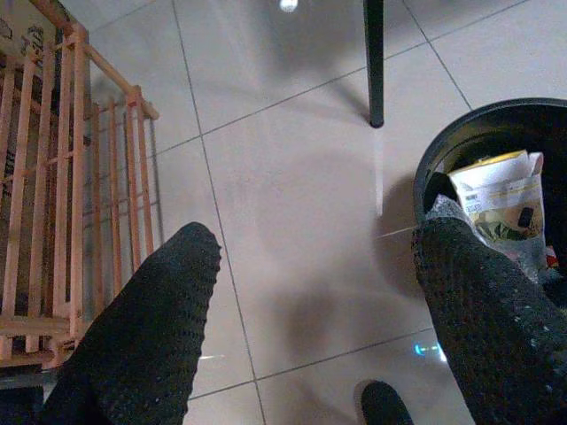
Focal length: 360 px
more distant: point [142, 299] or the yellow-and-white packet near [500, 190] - the yellow-and-white packet near [500, 190]
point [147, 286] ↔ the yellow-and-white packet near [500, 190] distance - 0.546 m
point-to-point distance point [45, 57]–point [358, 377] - 0.880 m
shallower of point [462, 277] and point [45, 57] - point [462, 277]
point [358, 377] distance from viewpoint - 0.608 m
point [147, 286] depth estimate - 0.072 m
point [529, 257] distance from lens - 0.491 m
